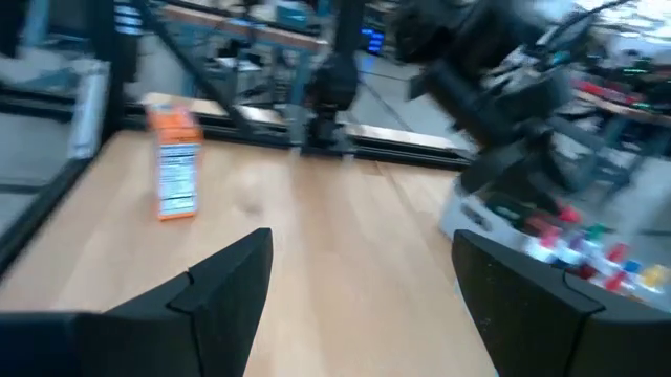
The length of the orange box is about 13.6 cm.
